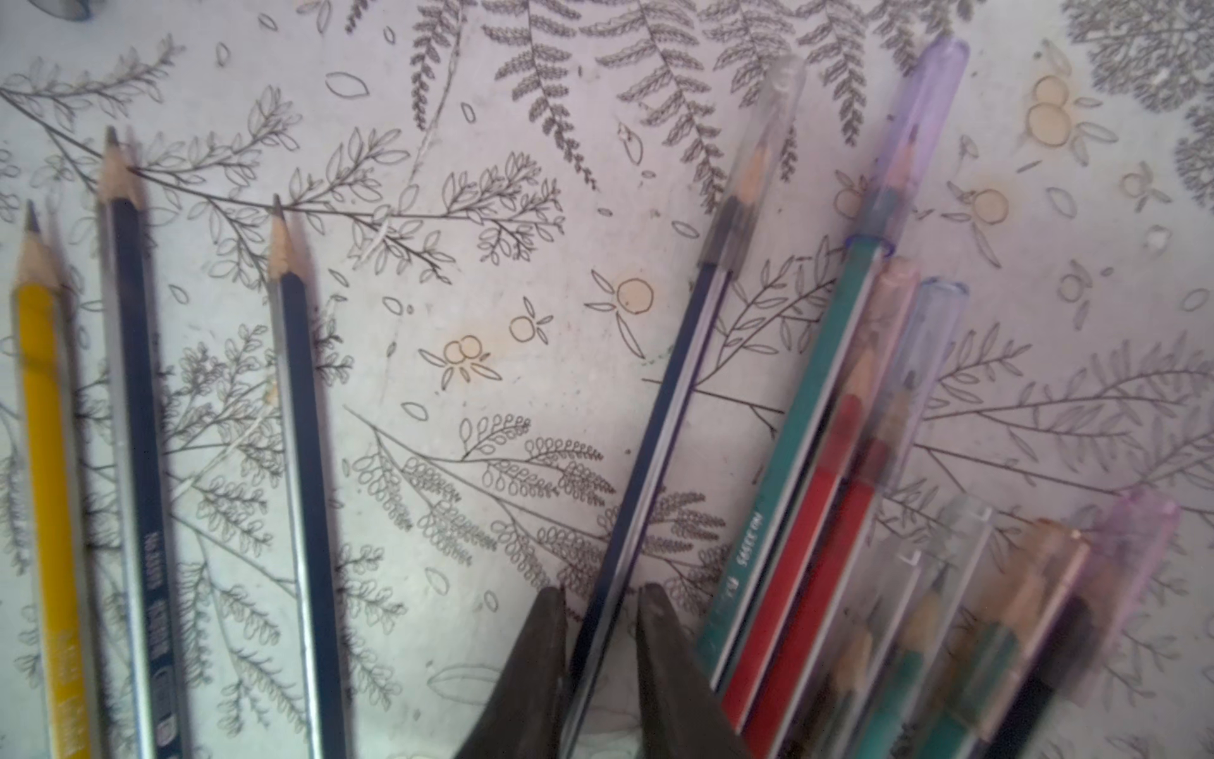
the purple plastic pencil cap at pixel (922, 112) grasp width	1.2 centimetres
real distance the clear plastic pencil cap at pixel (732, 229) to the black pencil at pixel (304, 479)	11.1 centimetres
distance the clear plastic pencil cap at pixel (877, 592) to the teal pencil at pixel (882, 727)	2.5 centimetres
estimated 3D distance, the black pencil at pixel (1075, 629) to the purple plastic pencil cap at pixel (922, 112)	11.8 centimetres
